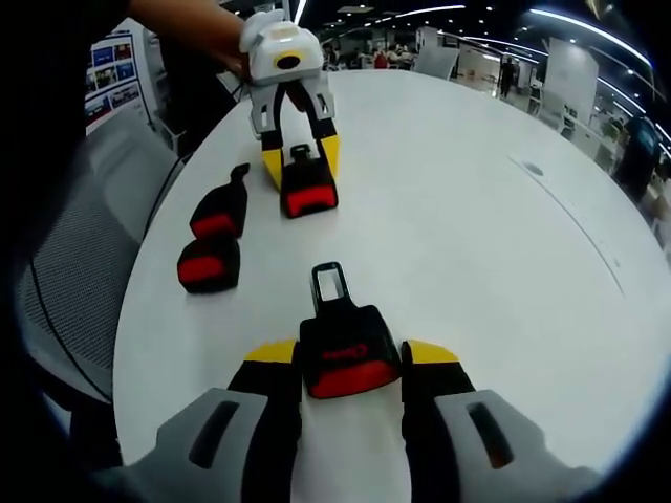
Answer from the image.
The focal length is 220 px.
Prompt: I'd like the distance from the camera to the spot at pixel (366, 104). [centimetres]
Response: 47.9 centimetres or so.

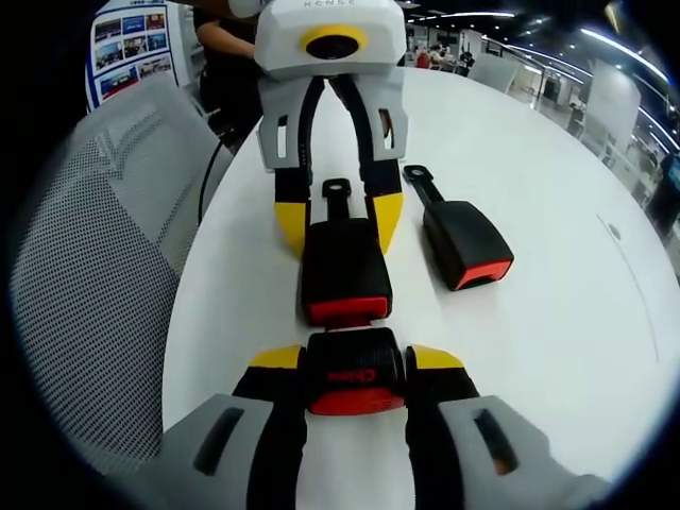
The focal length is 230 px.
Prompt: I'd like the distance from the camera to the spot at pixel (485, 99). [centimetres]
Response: 59.2 centimetres or so.

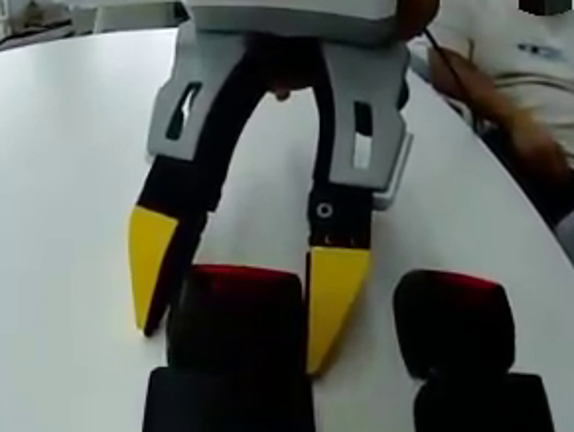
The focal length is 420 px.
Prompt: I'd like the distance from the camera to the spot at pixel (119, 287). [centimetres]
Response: 17.9 centimetres or so.

